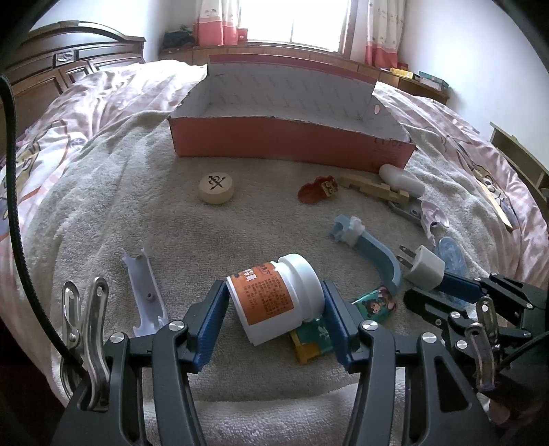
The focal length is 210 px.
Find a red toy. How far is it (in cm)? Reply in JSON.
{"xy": [317, 193], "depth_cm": 18.1}
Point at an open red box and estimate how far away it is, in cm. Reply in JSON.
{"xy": [292, 137], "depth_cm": 18.8}
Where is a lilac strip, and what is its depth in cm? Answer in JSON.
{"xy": [144, 292], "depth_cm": 11.8}
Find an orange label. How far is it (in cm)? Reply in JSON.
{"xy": [278, 302], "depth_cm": 9.4}
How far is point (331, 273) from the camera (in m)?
0.15
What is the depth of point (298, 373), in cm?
10.2
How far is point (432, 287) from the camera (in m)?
0.13
